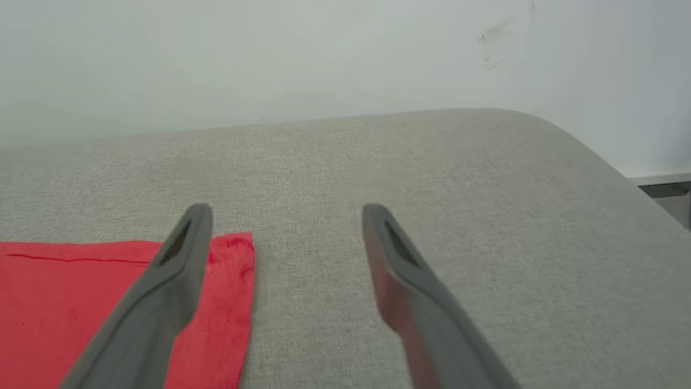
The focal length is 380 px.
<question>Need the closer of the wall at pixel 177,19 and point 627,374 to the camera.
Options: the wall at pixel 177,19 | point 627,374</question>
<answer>point 627,374</answer>
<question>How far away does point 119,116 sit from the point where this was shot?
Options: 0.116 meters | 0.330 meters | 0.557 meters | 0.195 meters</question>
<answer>0.557 meters</answer>
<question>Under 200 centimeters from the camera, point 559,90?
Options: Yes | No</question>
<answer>Yes</answer>
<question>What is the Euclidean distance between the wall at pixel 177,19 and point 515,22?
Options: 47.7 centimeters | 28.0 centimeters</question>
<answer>47.7 centimeters</answer>
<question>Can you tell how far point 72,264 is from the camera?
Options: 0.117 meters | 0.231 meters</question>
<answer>0.231 meters</answer>
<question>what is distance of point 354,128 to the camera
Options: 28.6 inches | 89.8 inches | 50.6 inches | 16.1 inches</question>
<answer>16.1 inches</answer>
